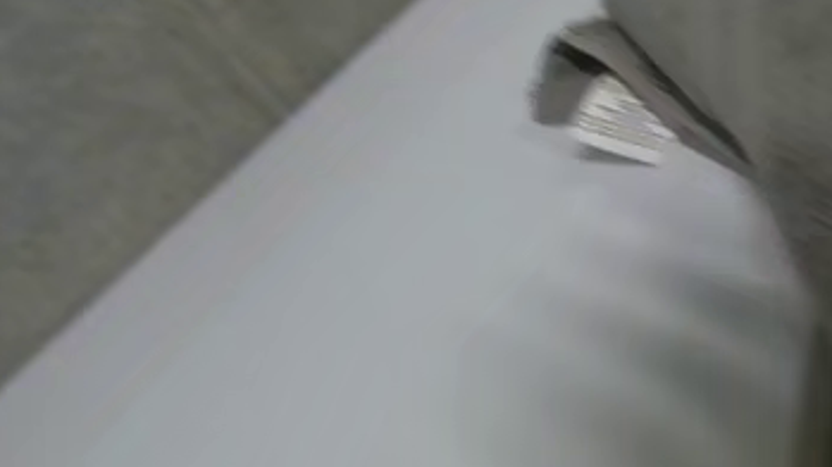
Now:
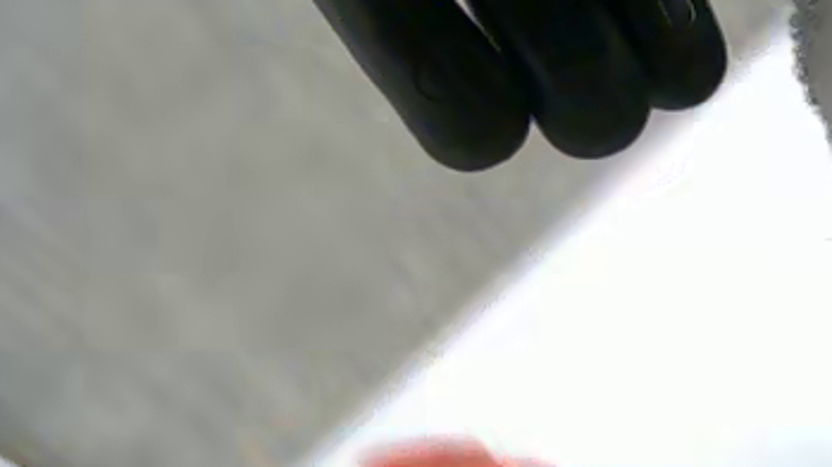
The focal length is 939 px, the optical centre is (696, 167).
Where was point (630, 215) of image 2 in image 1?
[116, 324]
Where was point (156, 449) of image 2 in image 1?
out of view
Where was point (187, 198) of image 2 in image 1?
out of view
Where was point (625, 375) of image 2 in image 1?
out of view
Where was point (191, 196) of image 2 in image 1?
out of view
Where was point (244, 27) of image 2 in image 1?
out of view
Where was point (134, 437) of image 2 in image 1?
out of view
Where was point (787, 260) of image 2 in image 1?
[253, 372]
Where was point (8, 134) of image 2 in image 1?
out of view
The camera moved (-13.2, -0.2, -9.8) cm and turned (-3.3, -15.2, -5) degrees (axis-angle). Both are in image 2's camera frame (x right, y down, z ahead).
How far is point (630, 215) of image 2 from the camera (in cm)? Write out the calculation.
In image 1: (116, 324)
Lens distortion: small
Corrected for the turn = (116, 324) rotated by (3.3, 15.2, 5) degrees = (412, 219)
Disparity in x = 412 - 630 = -218 px
Pixels from centre = 412 - 696 = -284 px
Depth = (focal length * move right - pixels from centre * move ahead) / disparity = (939 * (-13.2) - (-284) * (-9.8)) / (-218) = (-12394.8 - 2783.2) / (-218) = -15178 / (-218) = 69.6 cm
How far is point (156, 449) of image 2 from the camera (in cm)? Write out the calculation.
In image 1: out of view, so can't triangulate
Estimated depth: about 66.1 cm
